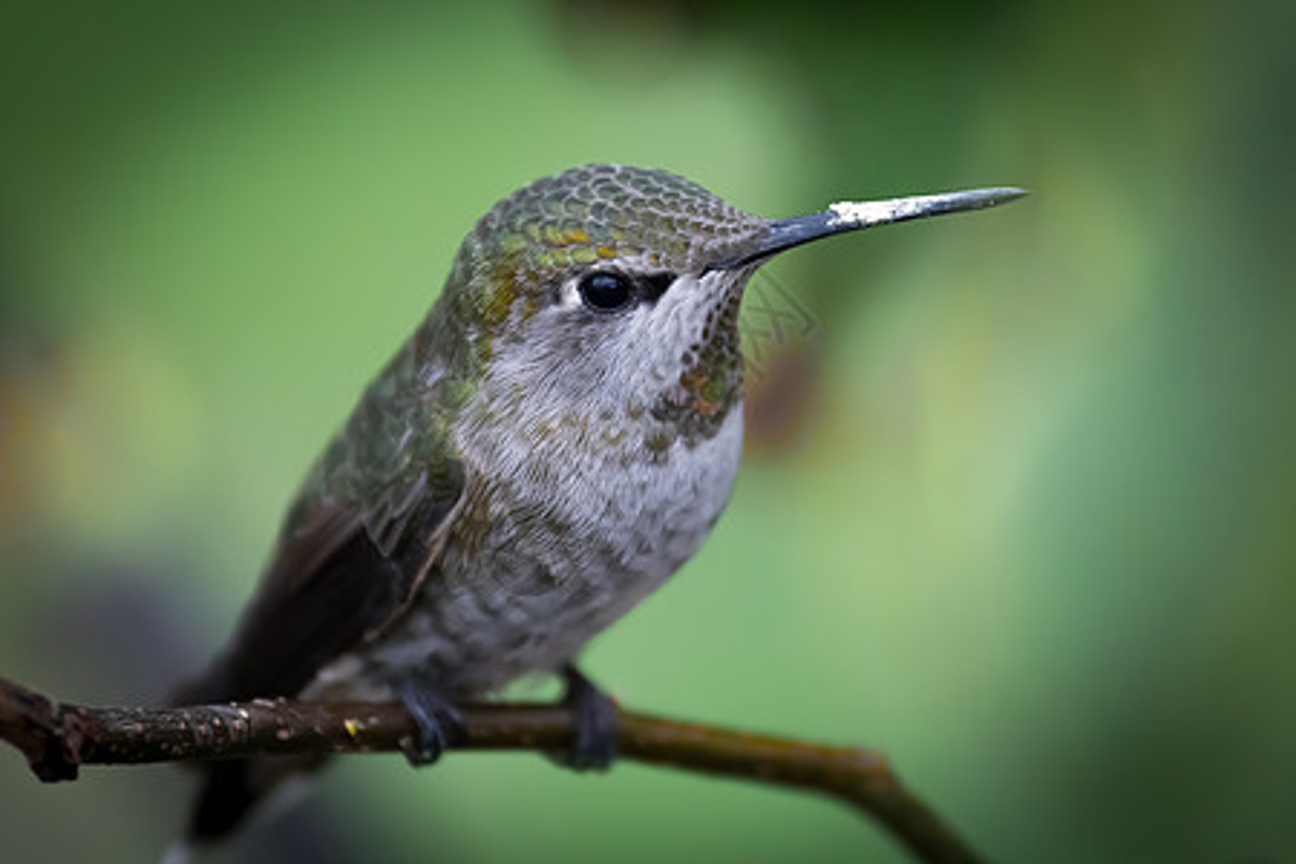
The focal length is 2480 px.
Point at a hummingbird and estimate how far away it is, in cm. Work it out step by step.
Pixel: (519, 465)
Edges: (191, 839), (992, 188)
Apparent size = sqrt((992 - 191)^2 + (839 - 188)^2) = 1032 px
True size: about 6.2 cm
Depth = focal length * true size / apparent size = 2480 * 6.2 / 1032 = 14.9 cm
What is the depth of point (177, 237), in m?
0.20
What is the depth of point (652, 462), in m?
0.15
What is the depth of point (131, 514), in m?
0.21
